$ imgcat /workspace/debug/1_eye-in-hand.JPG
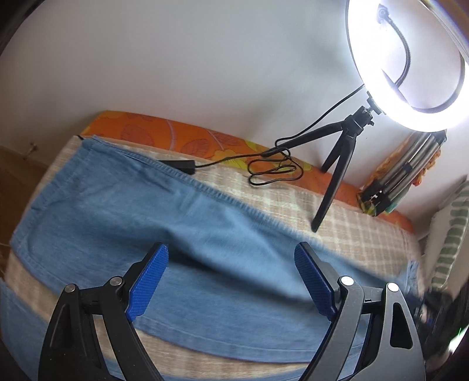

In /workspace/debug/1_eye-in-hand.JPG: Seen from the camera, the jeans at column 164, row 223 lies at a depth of 179 millimeters.
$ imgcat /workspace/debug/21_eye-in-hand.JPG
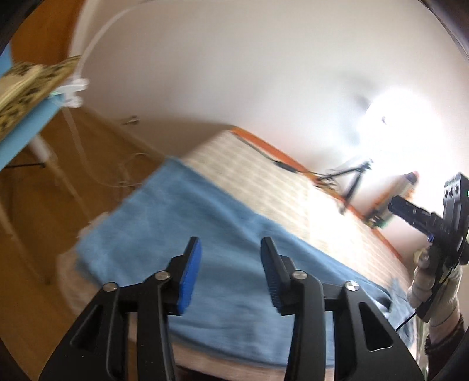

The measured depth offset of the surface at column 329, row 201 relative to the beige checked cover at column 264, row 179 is 88 millimeters.
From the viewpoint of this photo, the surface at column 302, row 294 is 61 millimeters away.
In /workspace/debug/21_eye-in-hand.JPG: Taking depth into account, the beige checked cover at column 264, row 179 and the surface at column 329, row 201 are 255 millimeters apart.
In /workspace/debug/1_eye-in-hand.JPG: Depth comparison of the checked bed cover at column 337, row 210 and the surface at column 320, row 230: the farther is the checked bed cover at column 337, row 210.
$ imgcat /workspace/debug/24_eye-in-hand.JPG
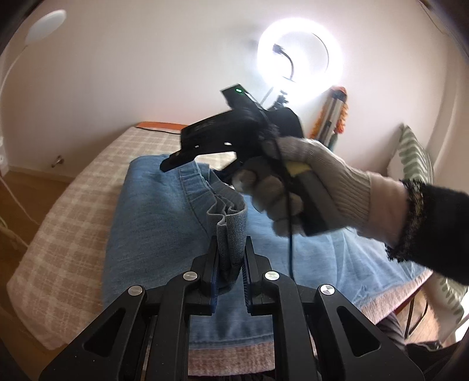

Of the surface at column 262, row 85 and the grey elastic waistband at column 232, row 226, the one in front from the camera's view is the grey elastic waistband at column 232, row 226.
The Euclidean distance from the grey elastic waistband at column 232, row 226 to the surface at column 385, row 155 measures 1134 millimeters.
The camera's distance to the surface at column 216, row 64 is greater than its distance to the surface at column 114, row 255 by 349 millimeters.
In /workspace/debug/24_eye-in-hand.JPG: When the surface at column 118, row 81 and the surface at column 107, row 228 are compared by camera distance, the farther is the surface at column 118, row 81.
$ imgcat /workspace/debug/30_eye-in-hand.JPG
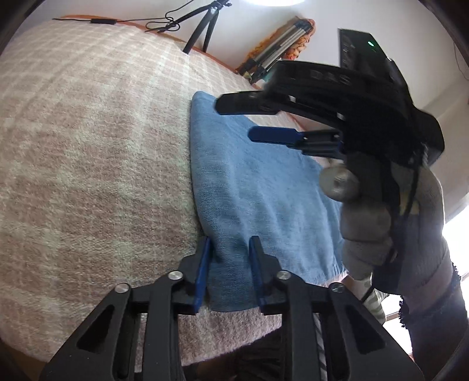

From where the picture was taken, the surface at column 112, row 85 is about 155 millimeters away.
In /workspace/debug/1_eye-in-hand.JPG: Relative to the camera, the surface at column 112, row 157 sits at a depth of 219 millimeters.
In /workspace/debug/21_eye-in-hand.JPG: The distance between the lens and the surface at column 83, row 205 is 498 millimeters.
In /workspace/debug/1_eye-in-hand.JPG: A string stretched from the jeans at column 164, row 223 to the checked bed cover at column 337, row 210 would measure 302 millimeters.
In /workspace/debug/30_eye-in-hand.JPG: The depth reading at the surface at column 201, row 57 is 417 millimeters.
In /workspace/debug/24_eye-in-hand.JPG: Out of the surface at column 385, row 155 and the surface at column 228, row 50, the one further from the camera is the surface at column 385, row 155.
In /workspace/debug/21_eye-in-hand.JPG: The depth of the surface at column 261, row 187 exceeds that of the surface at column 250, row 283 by 172 millimeters.
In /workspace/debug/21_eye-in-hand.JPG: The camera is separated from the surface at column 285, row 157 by 599 millimeters.
